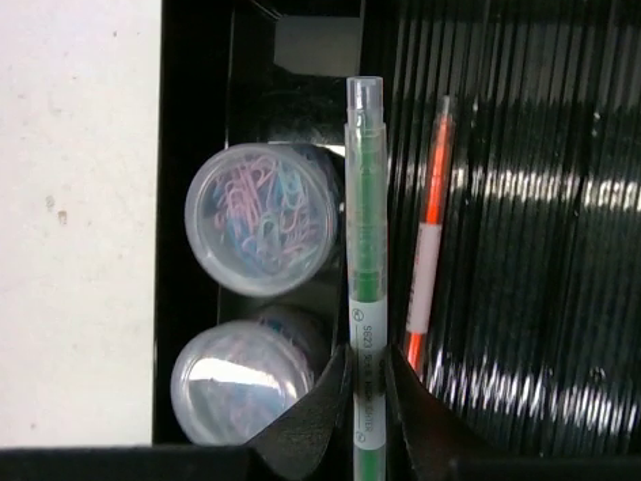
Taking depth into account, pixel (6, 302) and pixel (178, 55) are 19.8 centimeters apart.
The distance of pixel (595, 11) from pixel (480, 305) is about 12.3 centimeters.
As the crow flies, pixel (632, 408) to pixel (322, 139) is 17.7 centimeters.
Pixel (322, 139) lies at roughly 24.8 centimeters from the camera.
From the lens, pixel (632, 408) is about 20.3 centimeters away.
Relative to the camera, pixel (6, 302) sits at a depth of 32.8 centimeters.
